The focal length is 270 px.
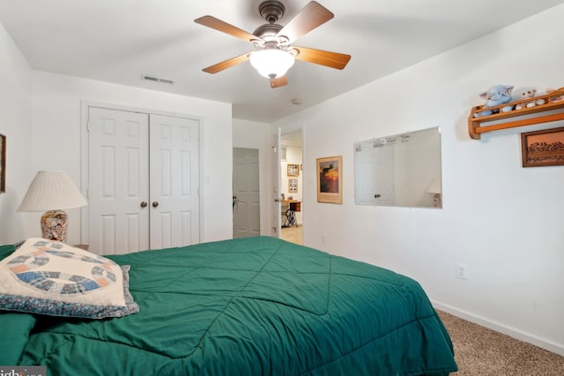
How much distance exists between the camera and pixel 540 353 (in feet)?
6.26

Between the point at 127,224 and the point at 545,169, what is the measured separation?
13.3ft

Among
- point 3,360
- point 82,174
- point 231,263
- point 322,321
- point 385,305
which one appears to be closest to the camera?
point 3,360

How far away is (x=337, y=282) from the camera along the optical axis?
1.33 m

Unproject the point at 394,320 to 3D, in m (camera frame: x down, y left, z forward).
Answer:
(0.61, -0.52, 1.27)

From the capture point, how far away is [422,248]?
2.73 metres

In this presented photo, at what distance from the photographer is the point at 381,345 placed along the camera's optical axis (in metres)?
1.20

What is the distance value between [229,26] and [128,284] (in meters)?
1.52

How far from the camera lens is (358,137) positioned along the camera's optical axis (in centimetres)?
343

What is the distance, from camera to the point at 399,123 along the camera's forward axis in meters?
2.95

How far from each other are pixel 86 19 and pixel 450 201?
131 inches

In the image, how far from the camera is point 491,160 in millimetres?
2233

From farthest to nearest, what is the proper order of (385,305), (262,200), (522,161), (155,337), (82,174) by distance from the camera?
(262,200)
(82,174)
(522,161)
(385,305)
(155,337)

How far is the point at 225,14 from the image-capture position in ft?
6.44

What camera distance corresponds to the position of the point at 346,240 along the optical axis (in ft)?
11.7

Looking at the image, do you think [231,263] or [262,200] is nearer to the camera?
[231,263]

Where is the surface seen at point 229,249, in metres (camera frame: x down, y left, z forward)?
(0.46, 0.39, 2.04)

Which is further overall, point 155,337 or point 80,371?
point 155,337

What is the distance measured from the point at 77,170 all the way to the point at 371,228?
3.43 m

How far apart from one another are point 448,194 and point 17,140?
392 cm

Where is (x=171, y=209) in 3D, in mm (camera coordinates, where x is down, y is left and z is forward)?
(293, 1465, 3628)

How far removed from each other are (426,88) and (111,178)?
360 centimetres

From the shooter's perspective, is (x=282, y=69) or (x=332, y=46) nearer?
(x=282, y=69)
